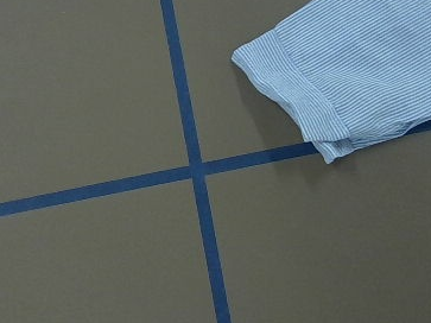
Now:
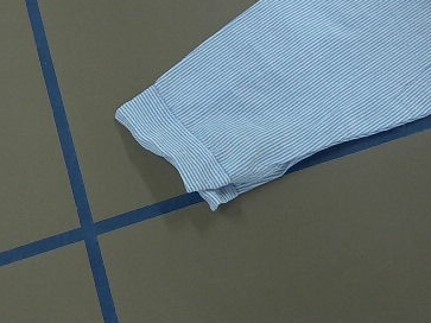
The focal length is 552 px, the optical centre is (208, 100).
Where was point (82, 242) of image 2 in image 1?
[189, 181]
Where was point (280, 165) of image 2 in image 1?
[403, 124]
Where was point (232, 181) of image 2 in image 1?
[350, 135]
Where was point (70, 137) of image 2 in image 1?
[184, 74]
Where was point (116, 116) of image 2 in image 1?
[233, 58]
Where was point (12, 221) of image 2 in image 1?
[122, 152]
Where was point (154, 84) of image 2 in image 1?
[275, 29]
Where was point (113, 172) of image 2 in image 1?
[225, 114]
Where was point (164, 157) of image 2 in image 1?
[280, 103]
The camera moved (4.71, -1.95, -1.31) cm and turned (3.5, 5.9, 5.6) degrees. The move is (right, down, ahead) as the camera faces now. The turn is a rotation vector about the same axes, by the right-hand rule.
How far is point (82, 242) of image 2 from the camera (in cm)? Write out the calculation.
Same point in image 1: (189, 181)
Lens distortion: small
With the camera's turn undone = (189, 181) rotated by (-3.5, -5.9, -5.6) degrees = (141, 221)
Disparity in x = 141 - 82 = 59 px
Pixels from centre = 141 - 208 = -67 px
Depth = (focal length · move right - pixels from centre · move ahead) / disparity = (552 · 4.71 - (-67) · (-1.31)) / 59 = (2599.92 - 87.77) / 59 = 2512.15 / 59 = 42.6 cm
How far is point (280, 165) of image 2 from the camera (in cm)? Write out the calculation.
Same point in image 1: (403, 124)
Lens distortion: small
With the camera's turn undone = (403, 124) rotated by (-3.5, -5.9, -5.6) degrees = (345, 141)
Disparity in x = 345 - 280 = 65 px
Pixels from centre = 345 - 208 = 137 px
Depth = (focal length · move right - pixels from centre · move ahead) / disparity = (552 · 4.71 - 137 · (-1.31)) / 65 = (2599.92 - (-179.47)) / 65 = 2779.39 / 65 = 42.8 cm
